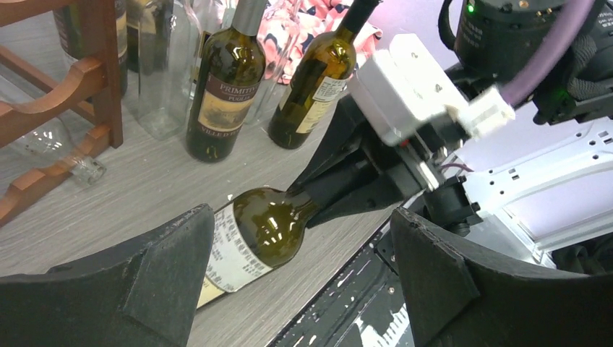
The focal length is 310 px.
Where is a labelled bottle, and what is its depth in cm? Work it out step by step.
Pixel: (260, 222)
Edges: (229, 204), (266, 272)
Span in pixels = sqrt((266 - 229)**2 + (272 - 204)**2) = 77 px
True span ~ 6.5 cm
Depth = focal length * true span / span in pixels = 310 * 6.5 / 77 = 26.2 cm
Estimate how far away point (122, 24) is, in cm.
38.3
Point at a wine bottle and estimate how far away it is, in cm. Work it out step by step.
Pixel: (233, 64)
Edges: (199, 73), (258, 85)
Span in pixels = sqrt((258 - 199)**2 + (85 - 73)**2) = 60 px
True span ~ 7.0 cm
Depth = focal length * true span / span in pixels = 310 * 7.0 / 60 = 36.2 cm
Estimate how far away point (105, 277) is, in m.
0.069
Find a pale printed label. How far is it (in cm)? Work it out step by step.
Pixel: (330, 87)
Edges: (322, 102), (335, 79)
Span in pixels = sqrt((335 - 322)**2 + (102 - 79)**2) = 26 px
True span ~ 4.0 cm
Depth = focal length * true span / span in pixels = 310 * 4.0 / 26 = 47.7 cm
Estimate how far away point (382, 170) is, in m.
0.225
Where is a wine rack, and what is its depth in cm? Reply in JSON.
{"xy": [90, 81], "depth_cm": 32.0}
